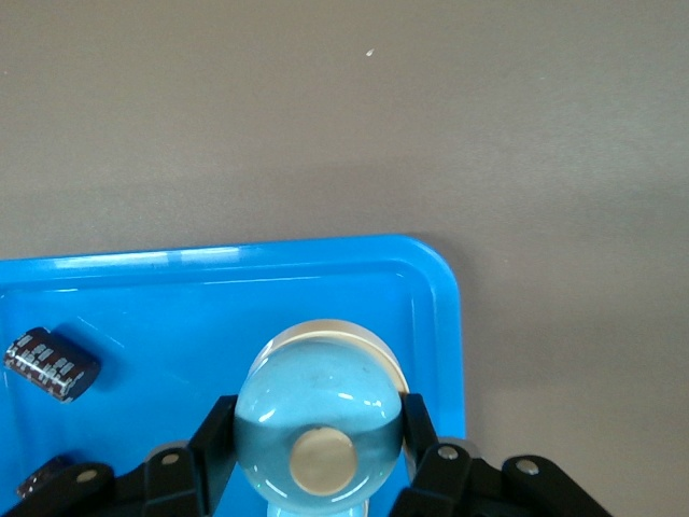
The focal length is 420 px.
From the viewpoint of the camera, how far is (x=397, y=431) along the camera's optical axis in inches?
5.36

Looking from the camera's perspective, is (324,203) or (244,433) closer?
(244,433)

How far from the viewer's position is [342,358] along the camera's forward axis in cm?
13.6

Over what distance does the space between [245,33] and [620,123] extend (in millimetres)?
222

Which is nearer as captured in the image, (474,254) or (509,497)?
(509,497)

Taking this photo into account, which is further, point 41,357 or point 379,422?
point 41,357

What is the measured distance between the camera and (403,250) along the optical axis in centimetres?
22.0

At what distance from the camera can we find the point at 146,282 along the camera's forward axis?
0.266 meters

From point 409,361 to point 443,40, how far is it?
0.189 m

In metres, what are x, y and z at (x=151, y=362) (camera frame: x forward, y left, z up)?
(0.277, 0.131, -0.068)

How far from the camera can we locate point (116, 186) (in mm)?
268

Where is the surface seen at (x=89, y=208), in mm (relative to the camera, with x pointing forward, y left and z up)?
(272, 169, 34)

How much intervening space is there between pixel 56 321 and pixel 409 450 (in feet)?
0.871

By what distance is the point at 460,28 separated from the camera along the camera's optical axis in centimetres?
23.4

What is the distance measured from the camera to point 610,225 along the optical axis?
23.6 centimetres

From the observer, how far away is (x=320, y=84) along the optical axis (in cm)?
24.6

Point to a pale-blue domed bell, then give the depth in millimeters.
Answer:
[318, 420], 125 millimeters

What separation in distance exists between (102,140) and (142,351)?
0.459 ft
